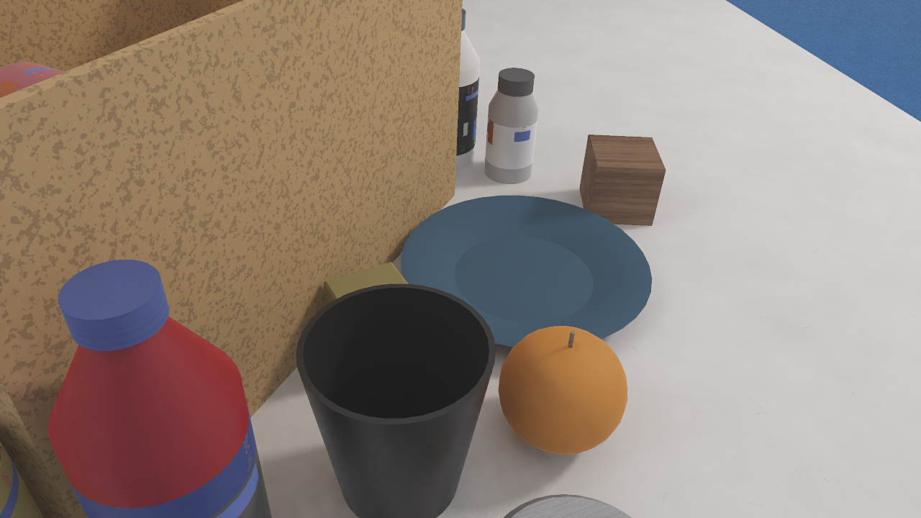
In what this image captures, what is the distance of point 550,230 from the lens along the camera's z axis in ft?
1.801

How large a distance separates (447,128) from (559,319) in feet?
0.581

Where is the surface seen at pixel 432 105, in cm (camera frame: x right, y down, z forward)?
(-2.0, -11.2, 50.6)

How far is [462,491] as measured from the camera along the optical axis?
0.366m

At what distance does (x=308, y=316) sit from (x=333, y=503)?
0.387 ft

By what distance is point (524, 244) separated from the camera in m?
0.539

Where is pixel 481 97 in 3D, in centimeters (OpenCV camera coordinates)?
(2.3, -17.7, 76.4)

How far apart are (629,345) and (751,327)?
91mm

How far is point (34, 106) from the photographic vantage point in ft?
0.737

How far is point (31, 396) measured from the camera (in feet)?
0.840

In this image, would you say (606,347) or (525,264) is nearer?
(606,347)

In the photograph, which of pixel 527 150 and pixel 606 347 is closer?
pixel 606 347

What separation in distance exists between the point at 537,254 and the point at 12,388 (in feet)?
1.181

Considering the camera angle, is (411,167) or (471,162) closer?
(411,167)

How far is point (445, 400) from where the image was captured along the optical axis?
14.55 inches

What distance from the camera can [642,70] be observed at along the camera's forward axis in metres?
0.846

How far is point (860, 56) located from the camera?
355.5 centimetres

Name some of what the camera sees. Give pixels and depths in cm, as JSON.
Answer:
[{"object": "plate", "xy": [531, 265], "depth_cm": 51.8}, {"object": "cup", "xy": [394, 378], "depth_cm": 37.4}]
